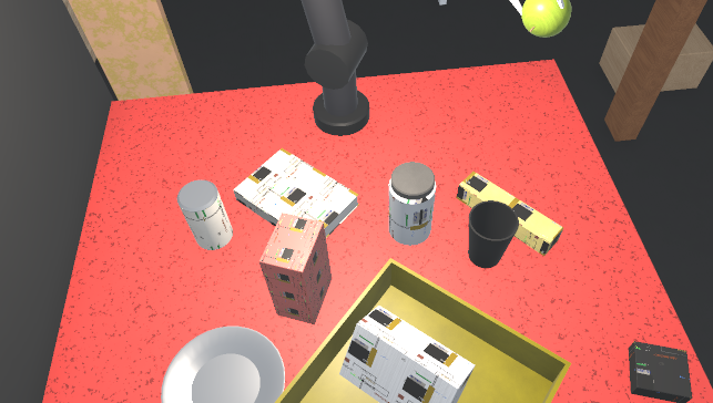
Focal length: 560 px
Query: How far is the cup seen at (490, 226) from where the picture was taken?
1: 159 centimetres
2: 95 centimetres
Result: 2: 95 centimetres
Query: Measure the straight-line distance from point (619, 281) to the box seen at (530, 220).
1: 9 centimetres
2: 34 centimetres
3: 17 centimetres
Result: 3: 17 centimetres
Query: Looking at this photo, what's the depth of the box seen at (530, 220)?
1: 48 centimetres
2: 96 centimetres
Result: 2: 96 centimetres
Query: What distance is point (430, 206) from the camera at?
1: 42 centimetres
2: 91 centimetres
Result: 2: 91 centimetres
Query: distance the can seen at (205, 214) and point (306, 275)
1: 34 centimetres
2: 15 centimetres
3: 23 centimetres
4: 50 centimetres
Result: 3: 23 centimetres
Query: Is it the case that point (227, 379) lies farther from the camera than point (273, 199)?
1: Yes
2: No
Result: 2: No
